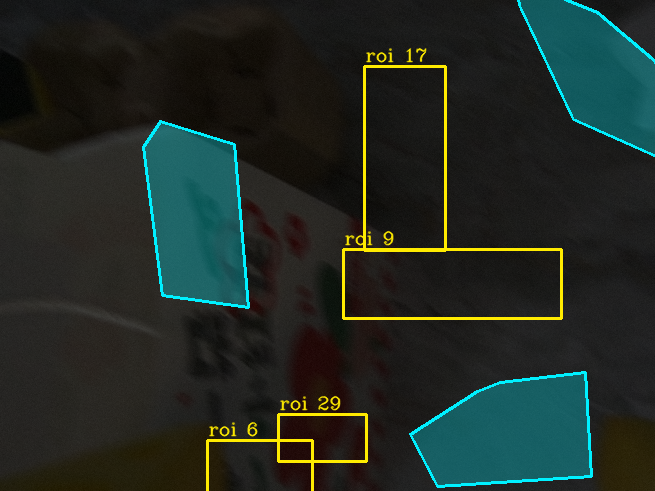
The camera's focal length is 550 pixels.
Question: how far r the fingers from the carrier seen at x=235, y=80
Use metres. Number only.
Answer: 0.362

